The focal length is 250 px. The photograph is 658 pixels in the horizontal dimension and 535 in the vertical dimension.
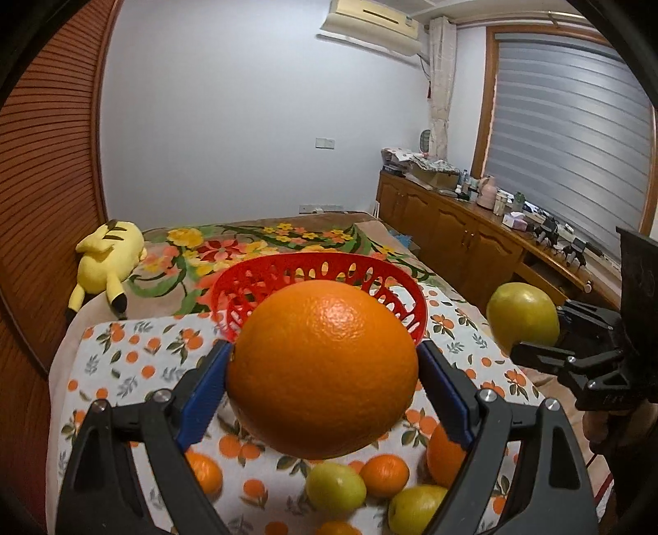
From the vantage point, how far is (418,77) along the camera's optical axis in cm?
179.3

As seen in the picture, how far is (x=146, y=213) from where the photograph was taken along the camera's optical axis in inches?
66.61

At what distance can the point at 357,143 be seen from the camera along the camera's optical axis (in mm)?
2044

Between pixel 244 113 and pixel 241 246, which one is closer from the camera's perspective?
pixel 241 246

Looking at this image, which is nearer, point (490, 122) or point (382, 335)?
point (382, 335)

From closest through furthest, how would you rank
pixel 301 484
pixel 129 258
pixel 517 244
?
pixel 301 484
pixel 129 258
pixel 517 244

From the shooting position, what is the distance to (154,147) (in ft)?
4.736

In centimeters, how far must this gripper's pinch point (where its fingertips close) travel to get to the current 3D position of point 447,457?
17.2

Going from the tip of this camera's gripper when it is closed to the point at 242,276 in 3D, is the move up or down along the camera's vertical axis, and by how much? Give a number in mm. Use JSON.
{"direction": "up", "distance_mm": 31}

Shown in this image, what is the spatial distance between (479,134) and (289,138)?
1.561m

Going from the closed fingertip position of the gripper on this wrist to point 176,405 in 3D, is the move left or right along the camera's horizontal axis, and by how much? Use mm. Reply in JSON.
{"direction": "left", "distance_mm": 48}

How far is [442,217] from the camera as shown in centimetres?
162.0

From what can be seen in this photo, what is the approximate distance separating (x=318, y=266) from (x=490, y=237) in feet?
4.359

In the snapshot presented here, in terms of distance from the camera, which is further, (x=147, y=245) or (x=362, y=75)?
(x=362, y=75)

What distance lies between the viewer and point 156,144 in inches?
56.64

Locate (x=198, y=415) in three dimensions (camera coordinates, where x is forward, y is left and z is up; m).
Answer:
(0.068, 0.044, -0.049)

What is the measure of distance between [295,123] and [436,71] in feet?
4.417

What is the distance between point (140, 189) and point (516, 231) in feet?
8.906

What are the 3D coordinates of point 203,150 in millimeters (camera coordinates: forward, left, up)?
(1630, 959, 960)

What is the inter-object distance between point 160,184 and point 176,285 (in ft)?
4.436

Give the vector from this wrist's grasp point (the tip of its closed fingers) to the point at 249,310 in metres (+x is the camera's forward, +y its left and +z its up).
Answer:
(0.185, 0.099, -0.013)

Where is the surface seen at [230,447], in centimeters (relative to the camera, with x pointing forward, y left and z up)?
(20.0, 9.8, -17.8)

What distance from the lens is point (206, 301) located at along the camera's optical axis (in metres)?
0.796

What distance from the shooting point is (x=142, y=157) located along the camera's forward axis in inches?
56.84

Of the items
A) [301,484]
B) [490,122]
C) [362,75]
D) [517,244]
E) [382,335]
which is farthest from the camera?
[362,75]

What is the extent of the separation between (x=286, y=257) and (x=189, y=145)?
1.832 metres

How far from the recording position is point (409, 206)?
6.362 feet
